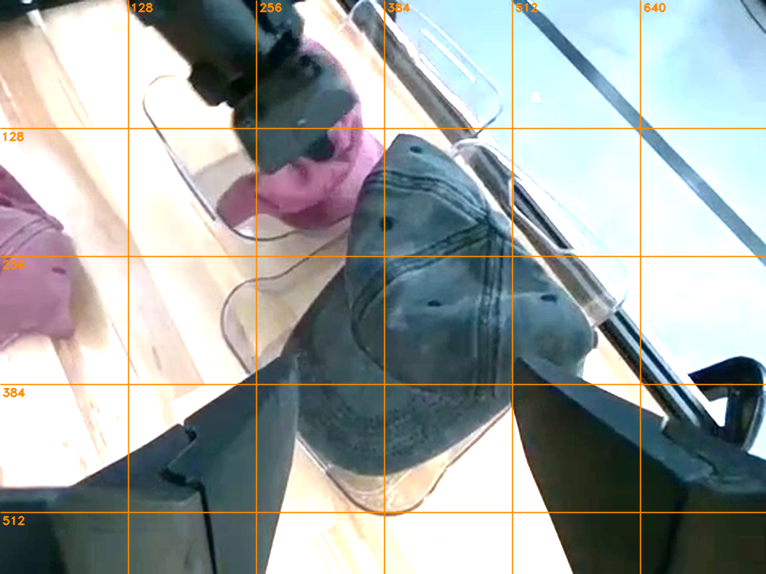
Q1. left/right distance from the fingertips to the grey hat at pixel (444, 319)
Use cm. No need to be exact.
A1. right: 3

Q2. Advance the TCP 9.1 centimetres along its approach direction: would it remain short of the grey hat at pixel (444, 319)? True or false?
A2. true

